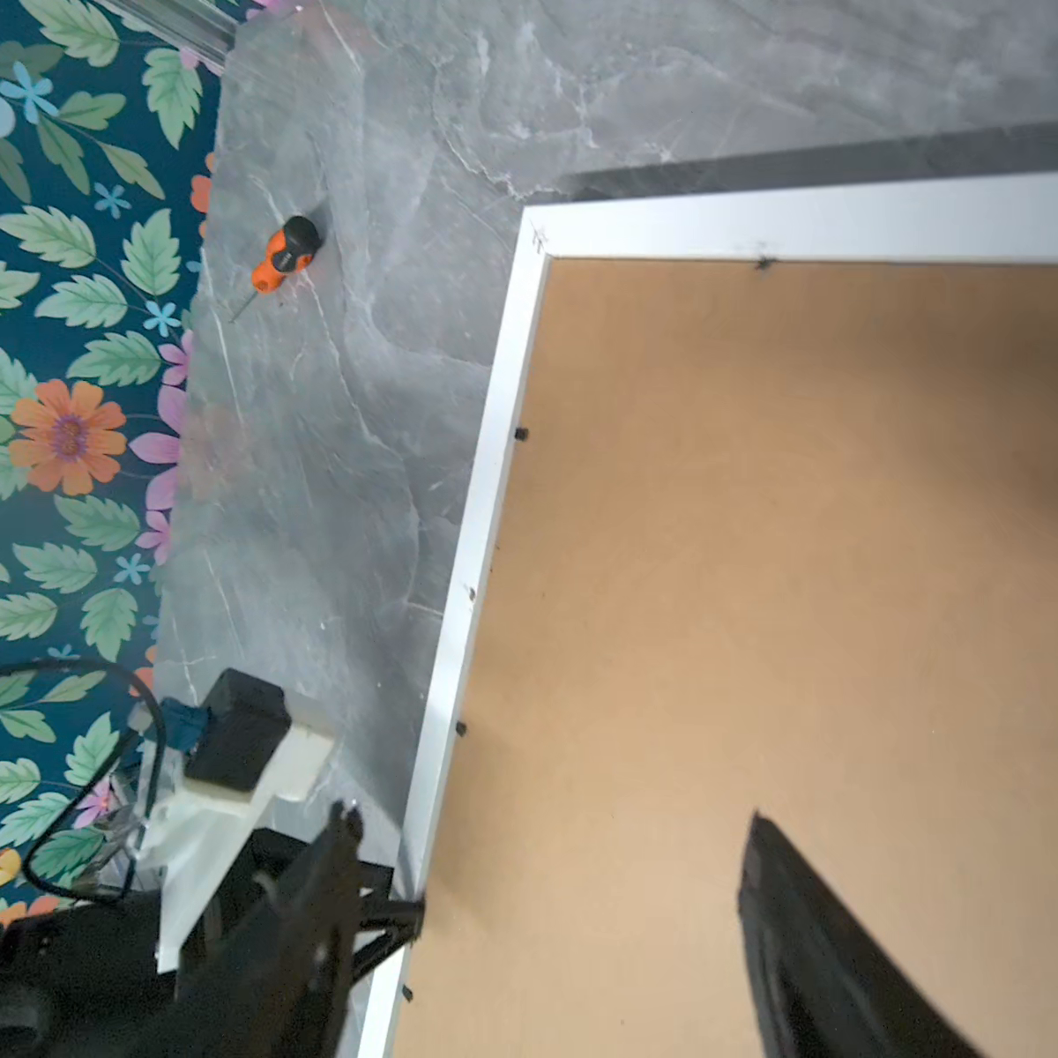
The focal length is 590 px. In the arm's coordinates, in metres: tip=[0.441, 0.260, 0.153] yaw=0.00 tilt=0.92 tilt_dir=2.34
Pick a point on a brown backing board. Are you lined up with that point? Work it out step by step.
Brown backing board: at (919, 582)
Where the gripper would land, going straight down: (809, 723)
Gap right in the image: about 0.034 m
Gap up in the image: about 0.041 m
Image right, in the arm's axes = (cos(yaw), sin(yaw)) = (cos(0.00), sin(0.00)) = (1.000, 0.000)
Image up, in the arm's axes = (-sin(yaw), cos(yaw)) = (0.000, 1.000)
Move = gap right * image right + gap up * image up = 0.034 * (1.000, 0.000) + 0.041 * (0.000, 1.000) = (0.034, 0.041) m
Target = tip + move = (0.441, 0.260) + (0.034, 0.041) = (0.475, 0.301) m
Distance to move = sqrt(0.034^2 + 0.041^2) = 0.053 m
Lined up (within 0.02 m)? 0.053 >= 0.02, so no
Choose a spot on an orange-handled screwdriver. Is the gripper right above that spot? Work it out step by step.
Orange-handled screwdriver: at (295, 244)
Where the gripper would land, going straight down: (809, 723)
Gap right in the image: about -0.302 m
Gap up in the image: about 0.260 m
Image right, in the arm's axes = (cos(yaw), sin(yaw)) = (cos(0.00), sin(0.00)) = (1.000, 0.000)
Image up, in the arm's axes = (-sin(yaw), cos(yaw)) = (0.000, 1.000)
Move = gap right * image right + gap up * image up = -0.302 * (1.000, 0.000) + 0.260 * (0.000, 1.000) = (-0.302, 0.260) m
Target = tip + move = (0.441, 0.260) + (-0.302, 0.260) = (0.139, 0.520) m
Distance to move = sqrt((-0.302)^2 + 0.260^2) = 0.399 m
Lined up (within 0.02 m)? 0.399 >= 0.02, so no
